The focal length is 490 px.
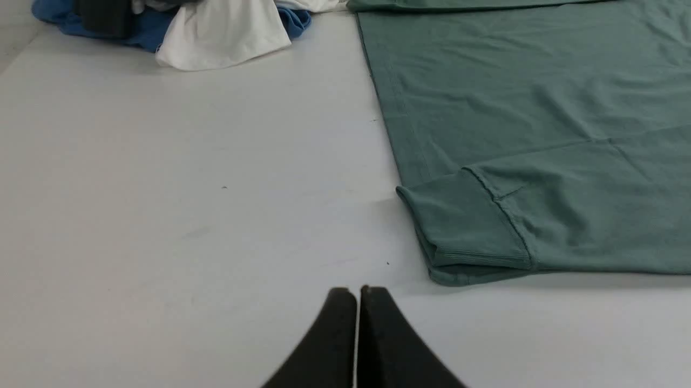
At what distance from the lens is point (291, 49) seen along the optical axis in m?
0.540

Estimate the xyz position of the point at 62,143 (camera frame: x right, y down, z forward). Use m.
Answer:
(-0.242, -0.049, 0.416)

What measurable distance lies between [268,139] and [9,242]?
194mm

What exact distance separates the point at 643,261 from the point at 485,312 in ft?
0.332

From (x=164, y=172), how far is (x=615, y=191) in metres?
0.323

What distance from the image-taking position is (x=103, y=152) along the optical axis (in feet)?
1.321

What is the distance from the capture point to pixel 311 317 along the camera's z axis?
0.264m

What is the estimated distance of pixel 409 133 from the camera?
0.396 meters

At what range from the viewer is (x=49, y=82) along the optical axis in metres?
0.513

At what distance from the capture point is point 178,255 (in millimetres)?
307

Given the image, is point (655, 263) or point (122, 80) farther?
point (122, 80)

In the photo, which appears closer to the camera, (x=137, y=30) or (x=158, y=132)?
(x=158, y=132)

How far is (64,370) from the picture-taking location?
0.248 metres

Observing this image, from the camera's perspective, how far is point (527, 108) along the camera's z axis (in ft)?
1.338

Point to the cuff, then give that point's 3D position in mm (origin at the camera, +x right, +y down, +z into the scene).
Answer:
(465, 227), at (73, 17, 303)

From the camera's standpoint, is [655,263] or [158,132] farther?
[158,132]

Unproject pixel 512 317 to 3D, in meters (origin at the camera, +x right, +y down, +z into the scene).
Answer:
(0.087, 0.062, 0.258)

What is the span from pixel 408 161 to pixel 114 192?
8.62 inches
